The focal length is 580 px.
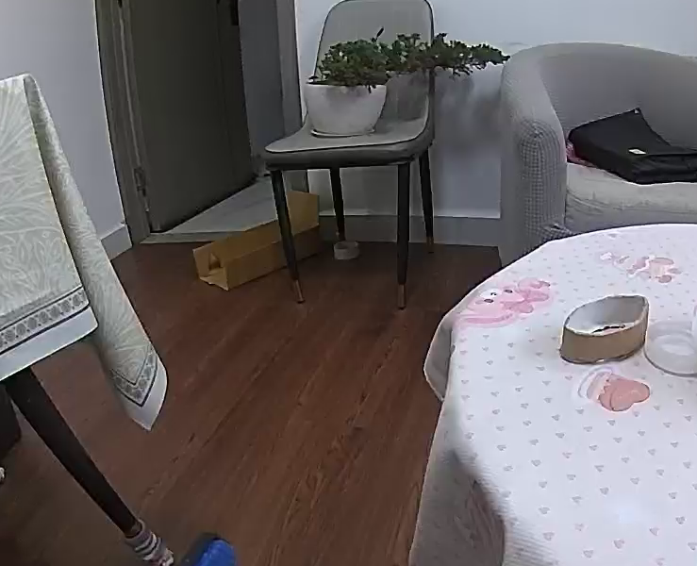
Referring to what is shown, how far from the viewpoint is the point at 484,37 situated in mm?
1601

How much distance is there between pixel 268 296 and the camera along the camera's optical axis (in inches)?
65.94

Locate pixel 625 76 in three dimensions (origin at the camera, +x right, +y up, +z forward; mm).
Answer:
(726, 600, 1404)

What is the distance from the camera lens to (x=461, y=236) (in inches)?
73.43

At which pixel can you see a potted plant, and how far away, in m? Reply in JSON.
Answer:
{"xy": [345, 103], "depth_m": 1.461}

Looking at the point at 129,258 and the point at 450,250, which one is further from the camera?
the point at 129,258

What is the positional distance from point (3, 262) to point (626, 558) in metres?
0.570

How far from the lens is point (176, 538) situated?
0.864 metres

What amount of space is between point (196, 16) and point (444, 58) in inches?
60.99

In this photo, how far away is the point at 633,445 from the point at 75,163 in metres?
2.254

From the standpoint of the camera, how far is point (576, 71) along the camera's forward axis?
140.8cm

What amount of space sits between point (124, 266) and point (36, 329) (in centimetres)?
171.0

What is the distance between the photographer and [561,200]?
1.079m

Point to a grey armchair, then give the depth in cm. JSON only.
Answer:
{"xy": [657, 160], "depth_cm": 117.5}

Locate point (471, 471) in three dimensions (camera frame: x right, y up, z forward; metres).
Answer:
(0.049, -0.076, 0.224)

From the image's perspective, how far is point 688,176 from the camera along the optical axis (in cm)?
117.8

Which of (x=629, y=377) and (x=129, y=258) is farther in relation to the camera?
(x=129, y=258)

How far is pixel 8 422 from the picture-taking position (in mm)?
1138

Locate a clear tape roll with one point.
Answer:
(686, 349)

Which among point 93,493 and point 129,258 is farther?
point 129,258
